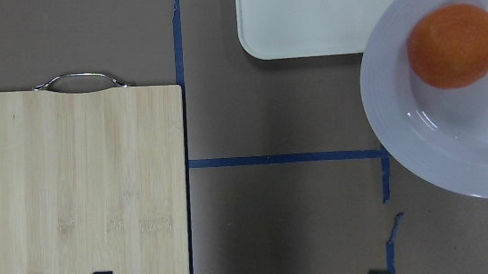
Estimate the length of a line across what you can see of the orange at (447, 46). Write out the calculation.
Physical size ≈ 7.0 cm
Edges: (447, 6), (447, 87)
Apparent size = 87 - 6 = 81 px
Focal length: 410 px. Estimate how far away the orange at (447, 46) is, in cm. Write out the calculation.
Distance = focal length * physical size / apparent size = 410 * 7.0 / 81 = 35.4 cm
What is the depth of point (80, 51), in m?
0.497
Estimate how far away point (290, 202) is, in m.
0.491
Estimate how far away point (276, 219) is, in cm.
49.1
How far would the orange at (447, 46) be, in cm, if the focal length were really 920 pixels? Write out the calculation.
Distance = focal length * physical size / apparent size = 920 * 7.0 / 81 = 79.5 cm
